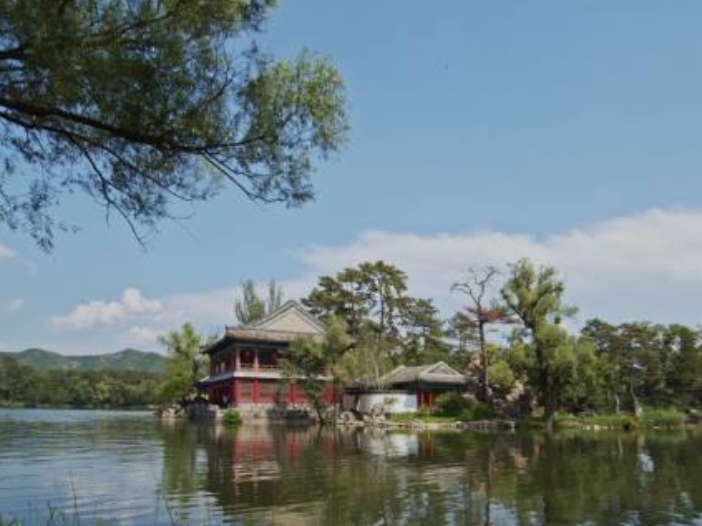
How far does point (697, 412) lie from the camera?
43.0 metres

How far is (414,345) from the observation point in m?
53.0

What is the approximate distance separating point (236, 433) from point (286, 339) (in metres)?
14.3

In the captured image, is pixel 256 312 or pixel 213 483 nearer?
pixel 213 483

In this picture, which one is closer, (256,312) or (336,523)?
(336,523)

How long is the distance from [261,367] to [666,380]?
26786 mm

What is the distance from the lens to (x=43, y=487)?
13117mm

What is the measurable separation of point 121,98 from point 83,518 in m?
6.53

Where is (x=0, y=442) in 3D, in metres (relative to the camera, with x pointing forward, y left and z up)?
(24.00, 11.66, -6.00)

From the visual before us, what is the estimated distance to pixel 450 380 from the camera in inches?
1568

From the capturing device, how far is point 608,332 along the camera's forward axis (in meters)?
44.3

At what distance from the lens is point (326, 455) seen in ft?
62.0

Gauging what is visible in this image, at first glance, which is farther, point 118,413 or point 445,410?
point 118,413

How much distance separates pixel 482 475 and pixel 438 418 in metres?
20.6

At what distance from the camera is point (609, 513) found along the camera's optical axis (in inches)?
411

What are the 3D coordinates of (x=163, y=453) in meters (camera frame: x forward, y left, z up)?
(19.84, 5.22, -5.35)

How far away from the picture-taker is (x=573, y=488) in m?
12.9

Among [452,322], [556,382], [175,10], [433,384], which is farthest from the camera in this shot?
[452,322]

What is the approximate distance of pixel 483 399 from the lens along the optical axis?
121 feet

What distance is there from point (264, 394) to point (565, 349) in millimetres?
18617

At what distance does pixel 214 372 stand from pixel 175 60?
4463cm

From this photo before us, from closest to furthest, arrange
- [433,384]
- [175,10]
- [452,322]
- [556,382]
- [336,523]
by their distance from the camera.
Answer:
1. [175,10]
2. [336,523]
3. [556,382]
4. [433,384]
5. [452,322]

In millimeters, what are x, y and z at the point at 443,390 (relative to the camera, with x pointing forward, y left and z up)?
(39915, -5379, -7374)
